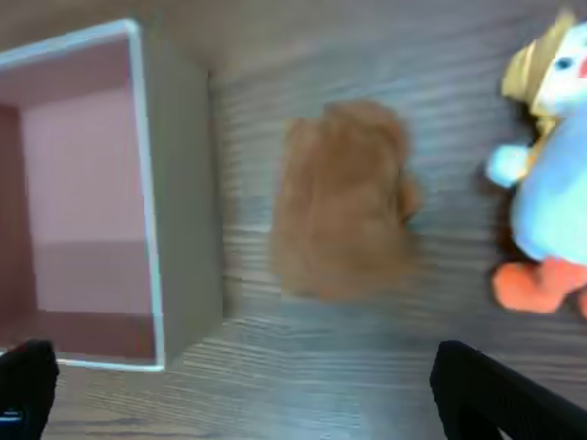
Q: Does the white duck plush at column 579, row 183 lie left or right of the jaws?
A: right
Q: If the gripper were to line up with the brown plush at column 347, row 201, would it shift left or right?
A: right
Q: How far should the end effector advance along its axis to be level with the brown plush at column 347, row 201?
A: 6.7 in
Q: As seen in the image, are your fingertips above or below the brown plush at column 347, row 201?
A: below
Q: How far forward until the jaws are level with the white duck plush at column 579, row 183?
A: 4.0 in
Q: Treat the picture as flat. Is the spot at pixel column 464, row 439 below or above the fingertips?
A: below
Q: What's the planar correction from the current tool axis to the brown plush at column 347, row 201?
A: right by 2.8 in, down by 1.1 in
